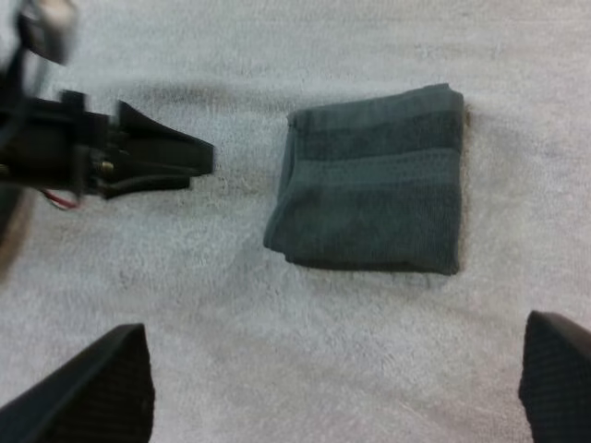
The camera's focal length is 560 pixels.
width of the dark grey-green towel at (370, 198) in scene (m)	0.150
